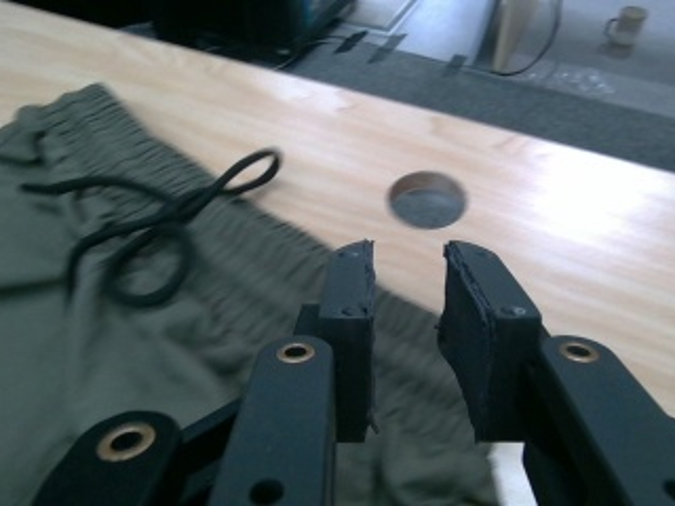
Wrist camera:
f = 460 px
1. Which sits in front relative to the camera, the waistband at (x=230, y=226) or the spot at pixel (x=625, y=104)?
waistband at (x=230, y=226)
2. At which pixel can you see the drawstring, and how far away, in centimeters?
(x=148, y=226), 28.7 cm
